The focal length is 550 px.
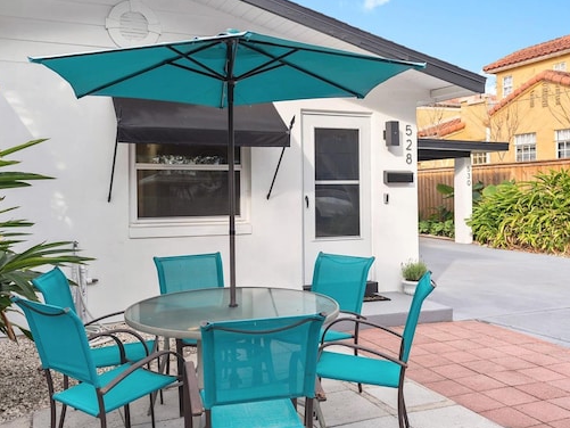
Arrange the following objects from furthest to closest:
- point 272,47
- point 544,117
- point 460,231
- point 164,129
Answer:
point 544,117, point 460,231, point 164,129, point 272,47

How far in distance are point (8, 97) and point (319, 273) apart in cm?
381

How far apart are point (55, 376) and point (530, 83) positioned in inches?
859

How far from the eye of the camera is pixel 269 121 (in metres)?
6.09

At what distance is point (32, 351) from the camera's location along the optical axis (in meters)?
5.41

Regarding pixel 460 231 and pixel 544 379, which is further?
pixel 460 231

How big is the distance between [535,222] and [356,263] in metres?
10.2

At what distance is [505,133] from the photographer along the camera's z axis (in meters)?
23.6

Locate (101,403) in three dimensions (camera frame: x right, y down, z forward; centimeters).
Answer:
(-94, 98, 284)

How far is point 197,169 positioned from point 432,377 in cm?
358

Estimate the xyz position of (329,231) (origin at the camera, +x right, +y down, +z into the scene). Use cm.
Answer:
(59, 24, 733)

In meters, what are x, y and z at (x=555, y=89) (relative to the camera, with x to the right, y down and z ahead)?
(10.42, -4.80, 20.89)

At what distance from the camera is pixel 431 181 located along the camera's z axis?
18.1m

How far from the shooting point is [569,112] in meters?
20.3

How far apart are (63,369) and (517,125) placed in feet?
75.9

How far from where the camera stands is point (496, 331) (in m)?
6.14

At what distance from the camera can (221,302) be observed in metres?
4.06

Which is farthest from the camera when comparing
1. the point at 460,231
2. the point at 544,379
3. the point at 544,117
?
the point at 544,117

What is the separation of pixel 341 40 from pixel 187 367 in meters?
4.86

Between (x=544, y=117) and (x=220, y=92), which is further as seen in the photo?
(x=544, y=117)

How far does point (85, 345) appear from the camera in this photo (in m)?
2.83

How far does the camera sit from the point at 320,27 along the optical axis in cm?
652

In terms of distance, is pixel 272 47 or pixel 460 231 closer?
pixel 272 47
